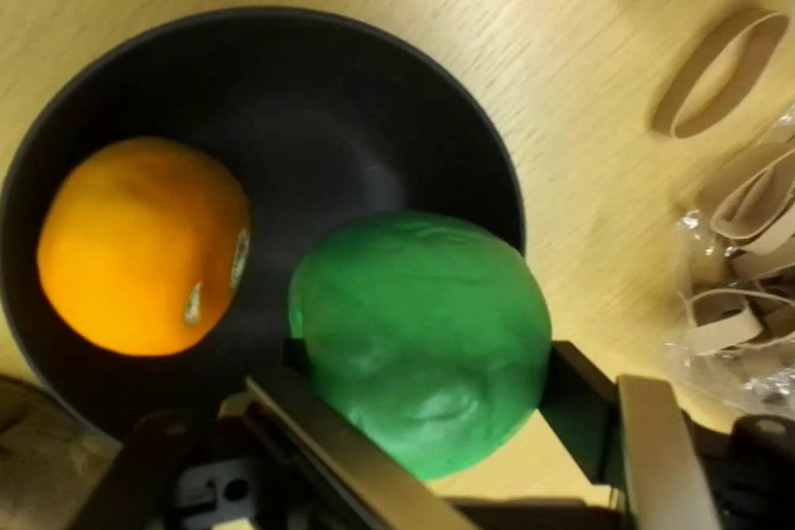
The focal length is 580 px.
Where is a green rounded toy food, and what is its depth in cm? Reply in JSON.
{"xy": [420, 302], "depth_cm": 14.5}
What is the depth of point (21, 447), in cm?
25.4
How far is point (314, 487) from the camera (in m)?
0.09
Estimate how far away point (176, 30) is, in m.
0.14
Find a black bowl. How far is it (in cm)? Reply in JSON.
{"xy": [318, 134], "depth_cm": 22.9}
